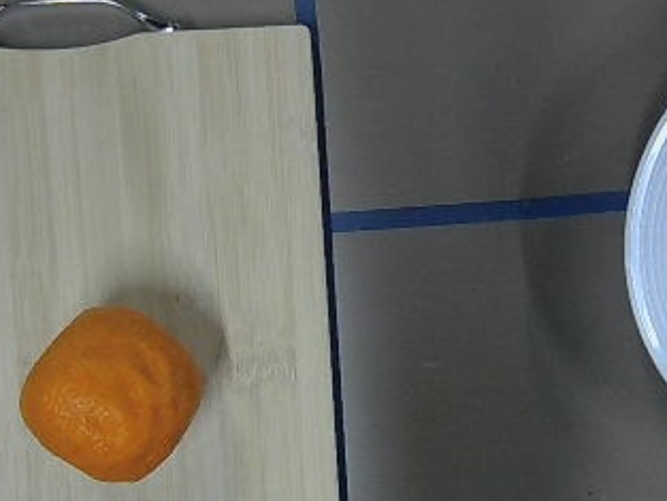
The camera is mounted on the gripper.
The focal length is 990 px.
Side to side, the width of the orange at [111, 391] is about 7.1 centimeters.
The camera sees the orange at [111, 391] at a depth of 42.8 centimeters.
